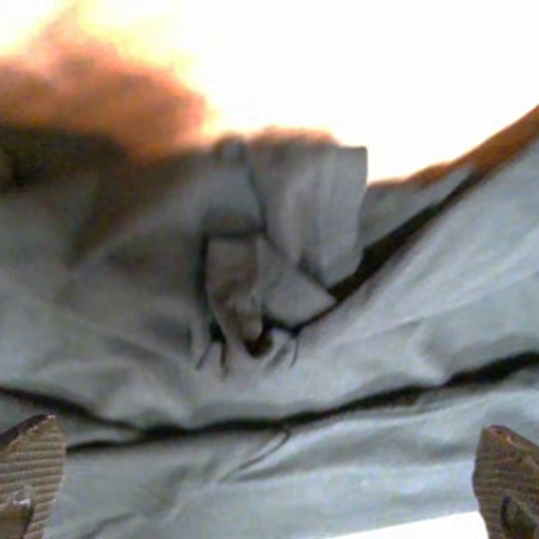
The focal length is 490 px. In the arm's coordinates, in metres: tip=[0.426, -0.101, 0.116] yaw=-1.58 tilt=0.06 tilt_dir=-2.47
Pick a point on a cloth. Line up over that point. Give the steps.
Cloth: at (96, 289)
Going straight down, the gripper lands at: (260, 208)
Offset right in the picture: about -0.073 m
Offset up in the picture: about -0.037 m
Picture right, in the arm's axes = (cos(yaw), sin(yaw)) = (cos(-1.58), sin(-1.58)) = (-0.009, -1.000)
Picture up, in the arm's axes = (-sin(yaw), cos(yaw)) = (1.000, -0.009)
Move = offset right * picture right + offset up * picture up = -0.073 * (-0.009, -1.000) + (-0.037) * (1.000, -0.009) = (-0.036, 0.073) m
New position = tip + move = (0.426, -0.101) + (-0.036, 0.073) = (0.390, -0.028) m
Distance to move = sqrt((-0.036)^2 + 0.073^2) = 0.081 m
Lined up before the move (within 0.02 m)? 0.081 >= 0.02, so no
